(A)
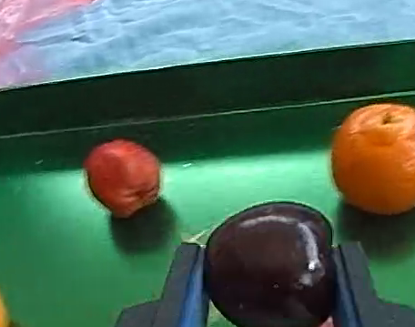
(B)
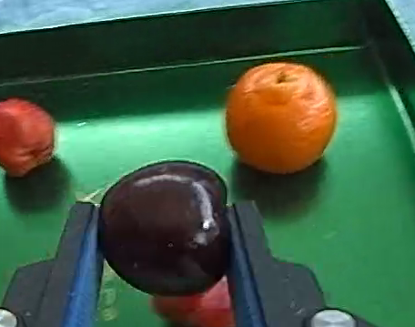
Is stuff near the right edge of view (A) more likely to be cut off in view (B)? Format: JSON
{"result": "no"}

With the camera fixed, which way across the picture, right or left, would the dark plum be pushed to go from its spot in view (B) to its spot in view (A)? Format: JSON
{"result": "right"}

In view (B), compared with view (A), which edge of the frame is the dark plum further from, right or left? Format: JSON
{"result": "right"}

